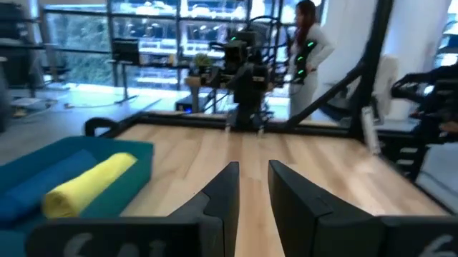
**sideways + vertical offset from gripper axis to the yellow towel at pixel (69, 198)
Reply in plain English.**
The alignment correction needed for the yellow towel in the gripper's frame is 22.8 centimetres left and 13.5 centimetres down.

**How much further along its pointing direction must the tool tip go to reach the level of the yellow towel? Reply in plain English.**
Counting only the direction the gripper points, the yellow towel is ahead of the jaw tips by 16.0 centimetres.

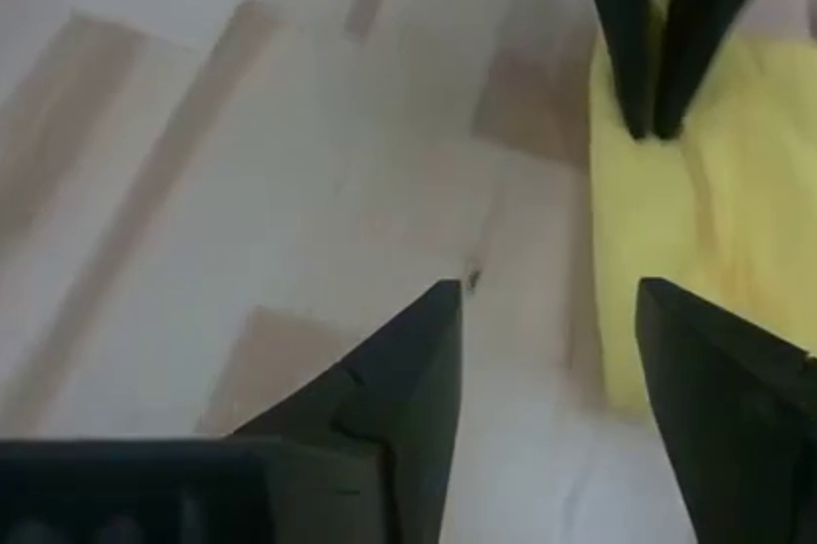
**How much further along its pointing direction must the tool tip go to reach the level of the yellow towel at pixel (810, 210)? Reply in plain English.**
Counting only the direction the gripper points, the yellow towel is ahead of the jaw tips by 10.7 centimetres.

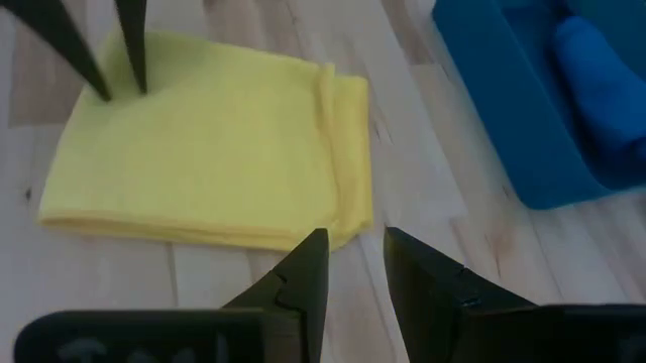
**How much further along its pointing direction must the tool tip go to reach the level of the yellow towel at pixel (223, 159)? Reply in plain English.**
Counting only the direction the gripper points, the yellow towel is ahead of the jaw tips by 11.2 centimetres.

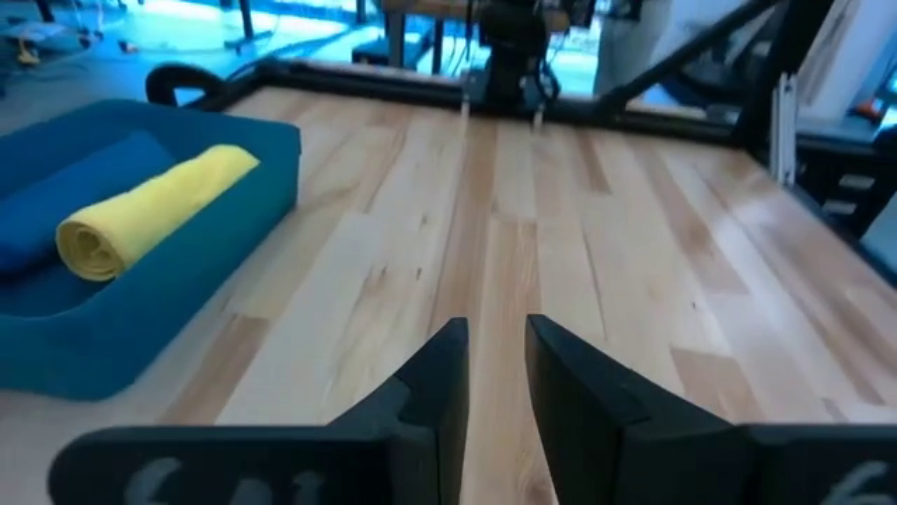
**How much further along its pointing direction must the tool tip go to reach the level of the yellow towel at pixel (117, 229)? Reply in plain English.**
Counting only the direction the gripper points, the yellow towel is ahead of the jaw tips by 16.5 centimetres.

